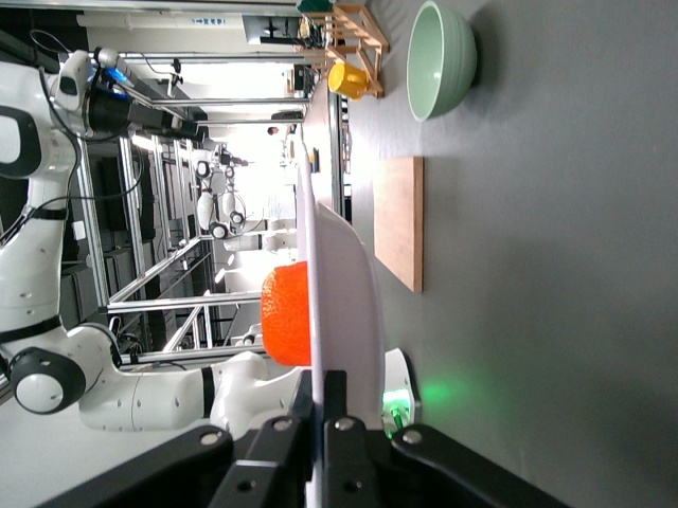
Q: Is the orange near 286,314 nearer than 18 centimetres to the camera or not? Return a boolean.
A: false
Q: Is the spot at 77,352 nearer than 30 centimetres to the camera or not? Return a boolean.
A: false
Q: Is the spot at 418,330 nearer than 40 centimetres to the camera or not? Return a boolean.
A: false
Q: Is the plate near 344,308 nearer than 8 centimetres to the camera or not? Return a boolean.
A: false
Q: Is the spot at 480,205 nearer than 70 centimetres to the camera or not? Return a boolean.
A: true
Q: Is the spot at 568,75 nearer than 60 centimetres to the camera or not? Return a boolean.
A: true
